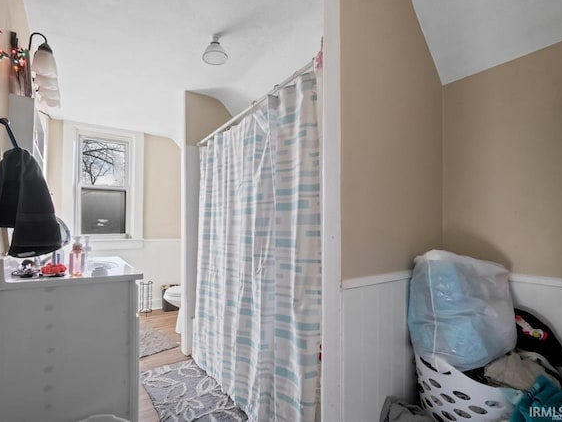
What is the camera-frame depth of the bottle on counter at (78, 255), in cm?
139.8
